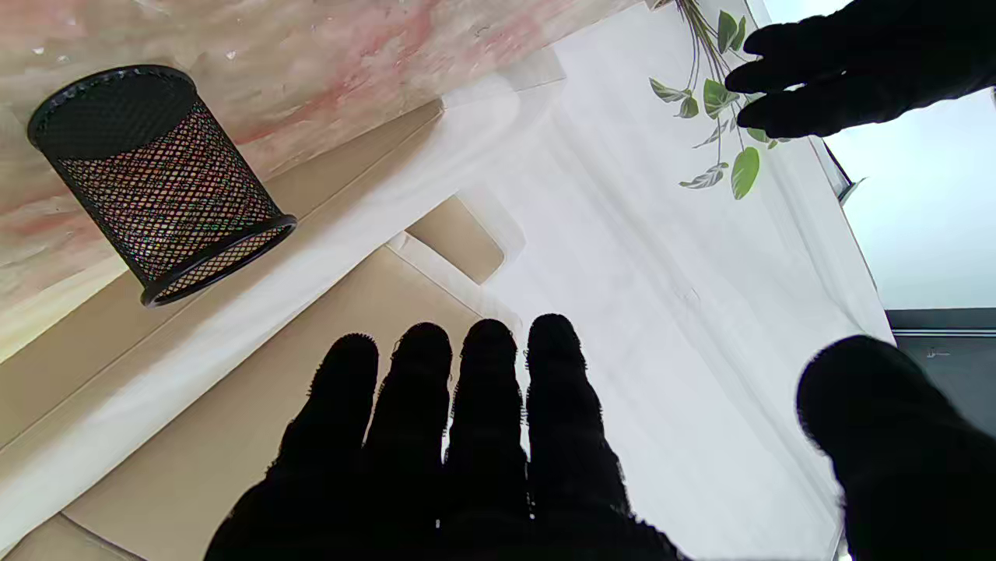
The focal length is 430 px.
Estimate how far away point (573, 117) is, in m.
0.71
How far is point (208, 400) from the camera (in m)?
0.42
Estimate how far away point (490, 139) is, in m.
0.66
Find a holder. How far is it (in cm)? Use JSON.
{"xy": [156, 183], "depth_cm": 21.2}
